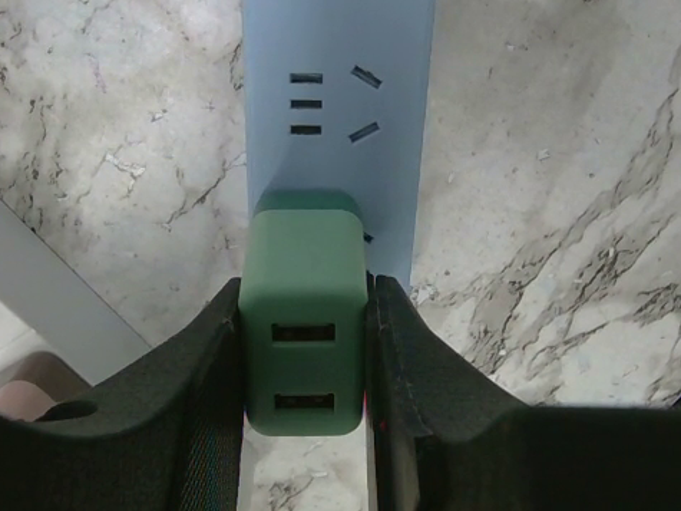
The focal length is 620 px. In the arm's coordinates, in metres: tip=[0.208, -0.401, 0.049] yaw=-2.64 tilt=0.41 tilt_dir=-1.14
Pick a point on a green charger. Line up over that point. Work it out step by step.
Green charger: pixel (303, 293)
Spot straight below the gripper: (310, 288)
Gap right in the picture ≈ -0.001 m
Gap up in the picture ≈ 0.014 m
Picture right, in the arm's axes = (cos(yaw), sin(yaw)) = (cos(-2.64), sin(-2.64)) = (-0.877, -0.481)
Picture up, in the arm's axes = (-sin(yaw), cos(yaw)) = (0.481, -0.877)
Move = gap right × picture right + gap up × picture up = -0.001 × (-0.877, -0.481) + 0.014 × (0.481, -0.877) = (0.008, -0.012) m
New position = tip + move = (0.208, -0.401) + (0.008, -0.012) = (0.216, -0.413) m
Distance to move = √(0.008² + (-0.012)²) = 0.014 m
Lined up to begin with (within 0.02 m)? 0.014 < 0.02, so yes
